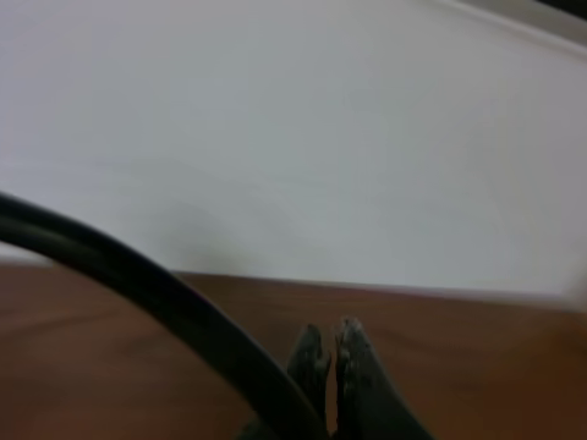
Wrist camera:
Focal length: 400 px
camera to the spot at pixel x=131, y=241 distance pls In camera coordinates, the spot at pixel x=131, y=241 has a depth of 0.449 metres.
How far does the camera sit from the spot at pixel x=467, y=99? From the lens, the spot at pixel x=467, y=99 is about 0.398 metres away.
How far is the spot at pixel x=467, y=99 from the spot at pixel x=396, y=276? From the spot at pixel x=467, y=99 to the spot at pixel x=396, y=276 it is 0.271 metres.
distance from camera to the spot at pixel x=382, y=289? From the viewpoint of this photo, the spot at pixel x=382, y=289 is 0.572 metres away.
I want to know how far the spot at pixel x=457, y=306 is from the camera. Looking through the camera, the spot at pixel x=457, y=306 is about 0.588 metres away.
